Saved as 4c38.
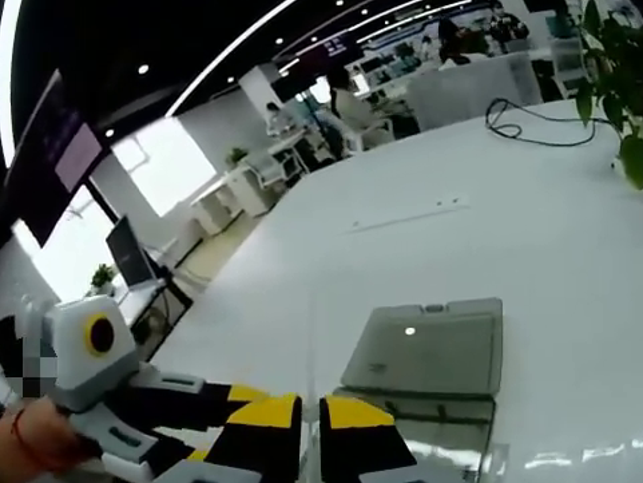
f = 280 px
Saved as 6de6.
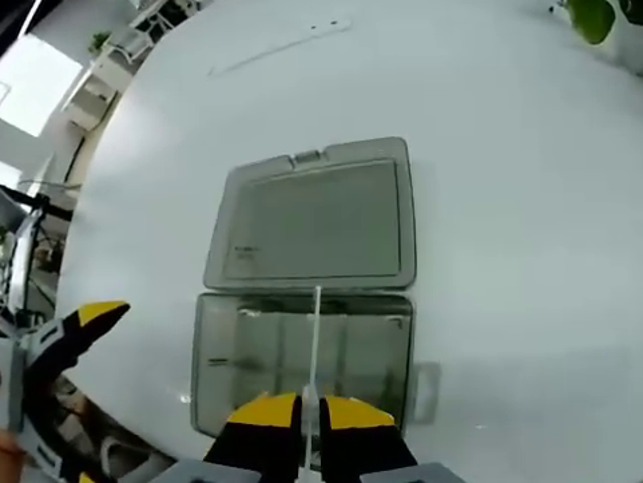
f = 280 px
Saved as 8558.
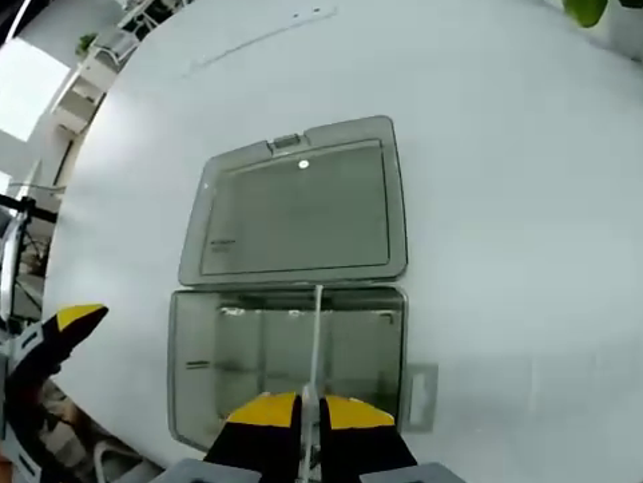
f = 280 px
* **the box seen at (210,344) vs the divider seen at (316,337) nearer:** the divider
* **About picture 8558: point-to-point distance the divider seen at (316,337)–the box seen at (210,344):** 93 millimetres
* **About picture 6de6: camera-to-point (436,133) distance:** 222 millimetres
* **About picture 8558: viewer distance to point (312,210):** 186 millimetres
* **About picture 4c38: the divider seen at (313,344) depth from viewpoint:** 395 millimetres
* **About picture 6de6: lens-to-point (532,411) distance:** 128 millimetres
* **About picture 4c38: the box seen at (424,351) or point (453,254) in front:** the box seen at (424,351)
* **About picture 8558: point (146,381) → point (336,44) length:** 427 millimetres
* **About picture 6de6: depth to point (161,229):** 324 millimetres
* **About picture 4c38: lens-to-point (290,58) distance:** 5421 millimetres
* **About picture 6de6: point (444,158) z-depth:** 212 millimetres
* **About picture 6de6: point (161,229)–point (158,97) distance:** 384 millimetres
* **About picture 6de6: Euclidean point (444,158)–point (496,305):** 123 millimetres
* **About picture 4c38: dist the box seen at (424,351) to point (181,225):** 5233 millimetres
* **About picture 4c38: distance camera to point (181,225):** 4742 millimetres
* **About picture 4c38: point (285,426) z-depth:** 74 millimetres
